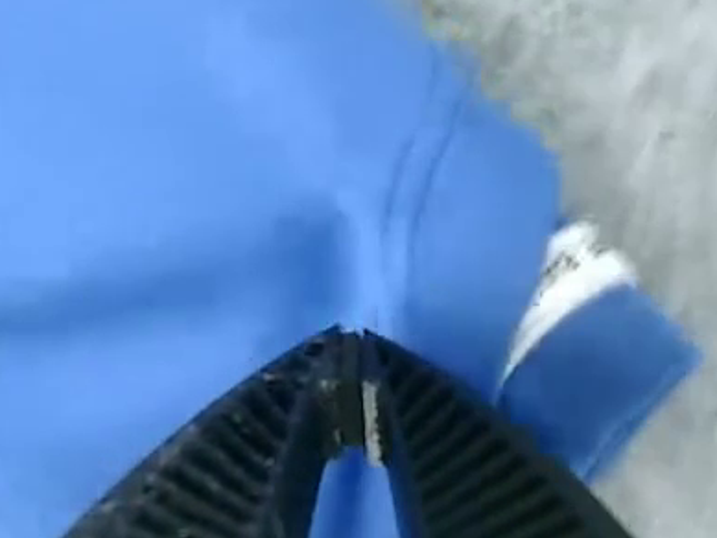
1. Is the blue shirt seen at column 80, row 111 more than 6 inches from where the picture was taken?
No
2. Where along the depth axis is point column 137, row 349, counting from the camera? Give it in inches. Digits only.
5.6
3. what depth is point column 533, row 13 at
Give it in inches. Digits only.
4.9
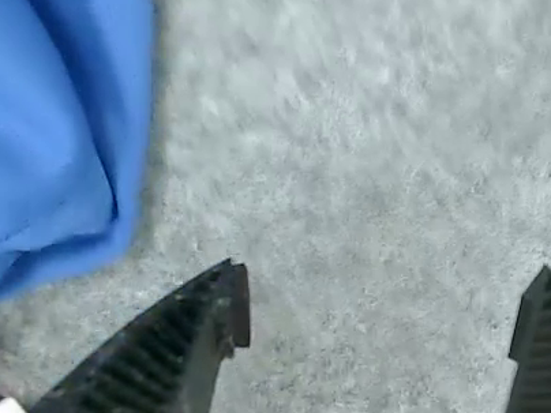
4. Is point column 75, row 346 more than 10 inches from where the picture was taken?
No
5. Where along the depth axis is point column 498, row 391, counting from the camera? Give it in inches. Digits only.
9.1
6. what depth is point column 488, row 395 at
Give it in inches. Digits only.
9.0
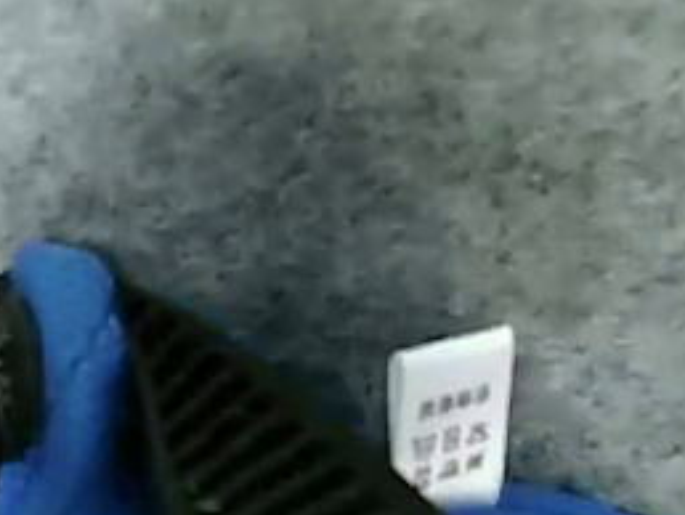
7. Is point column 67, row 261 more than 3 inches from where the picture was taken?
Yes
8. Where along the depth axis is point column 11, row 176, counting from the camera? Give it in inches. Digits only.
4.7
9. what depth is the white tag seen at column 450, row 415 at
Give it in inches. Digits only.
5.5
